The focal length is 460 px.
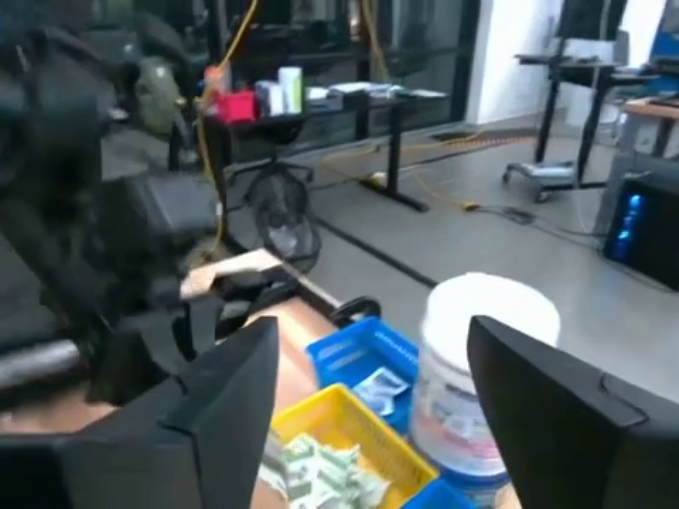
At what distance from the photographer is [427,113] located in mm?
5247

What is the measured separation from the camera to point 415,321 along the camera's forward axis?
2.11 metres

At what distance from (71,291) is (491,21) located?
5.54 m

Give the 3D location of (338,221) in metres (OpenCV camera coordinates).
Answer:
(-0.005, -0.223, 3.062)

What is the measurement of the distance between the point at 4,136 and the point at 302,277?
583 mm

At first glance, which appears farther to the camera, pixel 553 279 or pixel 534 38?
pixel 534 38

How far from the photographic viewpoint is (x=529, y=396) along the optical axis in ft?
0.26

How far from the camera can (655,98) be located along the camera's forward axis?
2.66m

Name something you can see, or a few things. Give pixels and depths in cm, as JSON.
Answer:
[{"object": "yellow bin", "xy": [328, 460], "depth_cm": 44.9}]

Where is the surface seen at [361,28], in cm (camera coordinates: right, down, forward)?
(20.2, -208.9, 421.3)

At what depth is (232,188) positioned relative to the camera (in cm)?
328.6

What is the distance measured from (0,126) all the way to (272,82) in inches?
89.25

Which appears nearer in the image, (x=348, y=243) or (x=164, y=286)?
(x=164, y=286)

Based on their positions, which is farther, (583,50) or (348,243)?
(583,50)

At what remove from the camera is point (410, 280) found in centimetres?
242.5

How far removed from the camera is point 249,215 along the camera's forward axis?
2.91m

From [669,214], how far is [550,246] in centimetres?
63.3

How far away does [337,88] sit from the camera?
2.86 m
